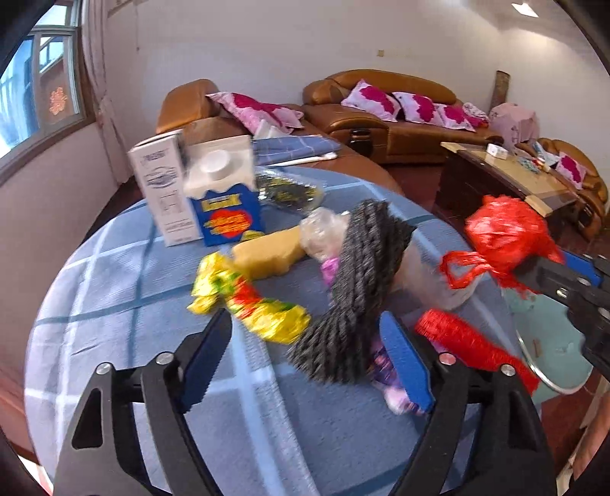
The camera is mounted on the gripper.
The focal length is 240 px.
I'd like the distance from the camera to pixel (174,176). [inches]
8.0

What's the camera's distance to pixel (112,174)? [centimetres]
158.2

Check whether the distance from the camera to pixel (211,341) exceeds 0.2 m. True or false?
False.

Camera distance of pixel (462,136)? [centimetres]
167.3

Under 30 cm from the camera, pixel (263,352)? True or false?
True.

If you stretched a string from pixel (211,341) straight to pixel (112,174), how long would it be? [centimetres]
246.0

